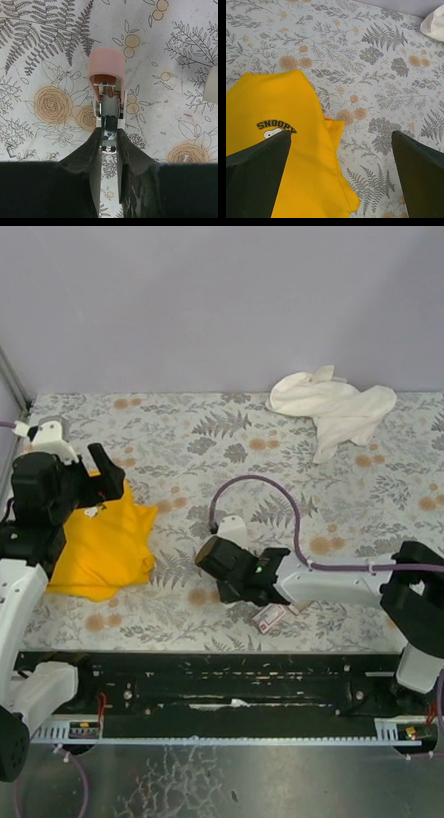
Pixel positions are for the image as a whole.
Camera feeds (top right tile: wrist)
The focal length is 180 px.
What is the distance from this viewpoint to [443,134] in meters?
0.46

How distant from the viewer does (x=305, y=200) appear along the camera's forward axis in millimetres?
277

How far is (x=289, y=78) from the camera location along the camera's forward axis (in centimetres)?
32.9

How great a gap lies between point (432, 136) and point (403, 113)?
10.0 cm

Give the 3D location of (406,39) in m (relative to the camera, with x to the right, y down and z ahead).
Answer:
(0.220, -0.213, 0.532)

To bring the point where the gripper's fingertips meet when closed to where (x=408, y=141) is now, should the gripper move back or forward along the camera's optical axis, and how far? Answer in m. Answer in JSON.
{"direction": "back", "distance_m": 0.038}

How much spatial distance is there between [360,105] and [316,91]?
11.0 centimetres

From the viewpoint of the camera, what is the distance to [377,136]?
1.342ft

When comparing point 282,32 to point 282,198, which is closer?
point 282,198

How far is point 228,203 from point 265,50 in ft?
1.31

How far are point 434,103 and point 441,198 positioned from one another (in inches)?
18.72

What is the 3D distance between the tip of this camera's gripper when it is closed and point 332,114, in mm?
253

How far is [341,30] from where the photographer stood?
48.3cm

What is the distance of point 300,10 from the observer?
1.549 feet

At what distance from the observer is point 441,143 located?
44.5cm

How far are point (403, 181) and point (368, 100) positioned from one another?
1.072 feet

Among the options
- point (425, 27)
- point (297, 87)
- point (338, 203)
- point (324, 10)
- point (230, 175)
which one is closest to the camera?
point (230, 175)

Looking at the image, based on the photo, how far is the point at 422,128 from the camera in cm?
44.6

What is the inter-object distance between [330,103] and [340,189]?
19.4 cm

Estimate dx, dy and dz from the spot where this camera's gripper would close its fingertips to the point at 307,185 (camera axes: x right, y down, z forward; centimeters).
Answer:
(-4.8, 9.9, 12.9)

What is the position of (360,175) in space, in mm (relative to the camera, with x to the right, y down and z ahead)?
(54, 141, 373)

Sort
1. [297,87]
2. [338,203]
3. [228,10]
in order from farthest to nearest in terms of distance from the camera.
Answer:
[228,10] → [297,87] → [338,203]

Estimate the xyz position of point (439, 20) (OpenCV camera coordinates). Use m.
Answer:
(0.310, -0.263, 0.506)

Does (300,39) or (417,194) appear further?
(300,39)

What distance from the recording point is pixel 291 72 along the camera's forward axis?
33.8 cm

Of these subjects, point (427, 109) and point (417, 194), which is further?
point (427, 109)

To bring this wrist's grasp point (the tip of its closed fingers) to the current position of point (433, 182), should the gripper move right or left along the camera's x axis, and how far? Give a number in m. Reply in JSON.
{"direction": "right", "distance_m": 0.041}
